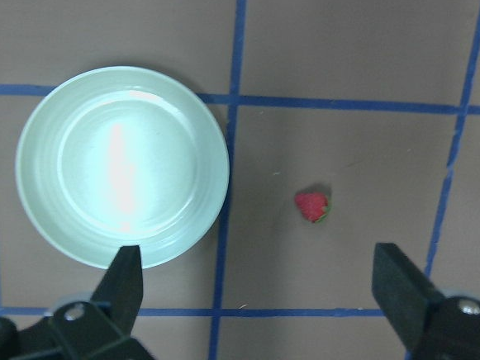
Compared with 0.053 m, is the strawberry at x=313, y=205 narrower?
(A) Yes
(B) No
(A) Yes
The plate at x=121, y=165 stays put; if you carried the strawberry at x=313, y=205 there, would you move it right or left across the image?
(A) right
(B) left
(B) left
